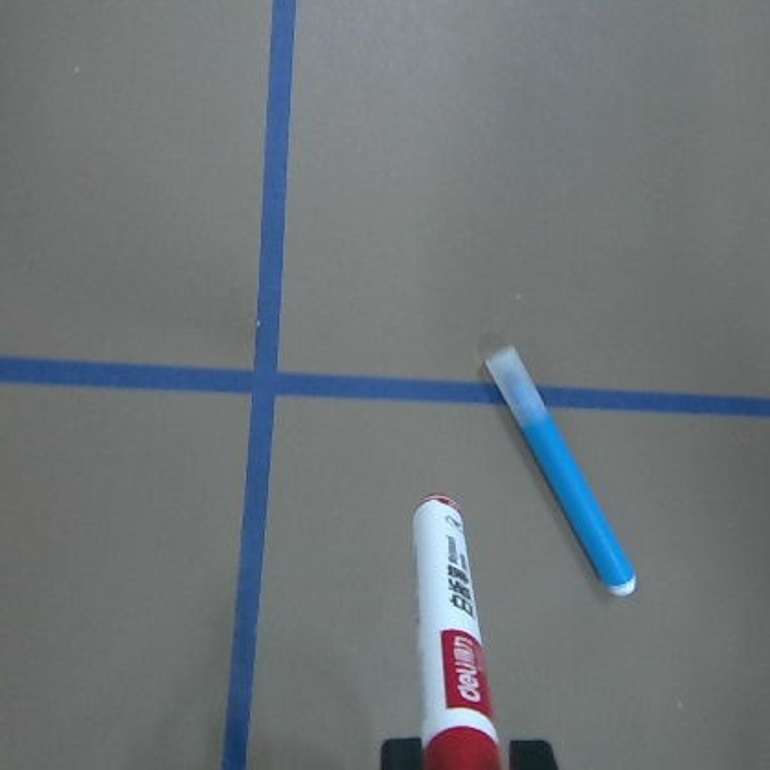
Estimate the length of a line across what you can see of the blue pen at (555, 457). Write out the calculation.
Physical span ~ 13.7 cm
Edge pixels: (498, 350), (627, 593)
Span in pixels = sqrt((627 - 498)**2 + (593 - 350)**2) = 275 px
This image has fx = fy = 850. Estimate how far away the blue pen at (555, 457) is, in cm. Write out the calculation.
Depth = focal length * physical span / span in pixels = 850 * 13.7 / 275 = 42.3 cm
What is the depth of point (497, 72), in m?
0.41
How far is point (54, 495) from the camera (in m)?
0.34
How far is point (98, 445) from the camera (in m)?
0.34
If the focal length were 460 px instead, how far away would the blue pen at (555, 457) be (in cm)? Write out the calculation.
Depth = focal length * physical span / span in pixels = 460 * 13.7 / 275 = 22.9 cm
